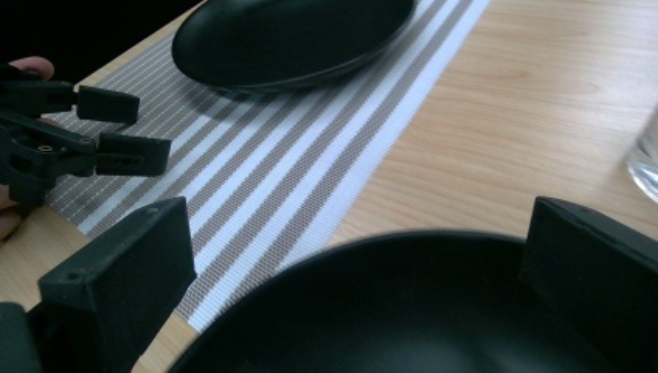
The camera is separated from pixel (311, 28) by 31.0 cm.
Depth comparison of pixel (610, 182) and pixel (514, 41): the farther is pixel (514, 41).
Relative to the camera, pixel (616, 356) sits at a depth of 6.6 cm.
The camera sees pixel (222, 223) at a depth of 19.5 cm.
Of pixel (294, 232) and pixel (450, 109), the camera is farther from pixel (450, 109).
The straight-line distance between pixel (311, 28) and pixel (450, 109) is 16.1 cm.
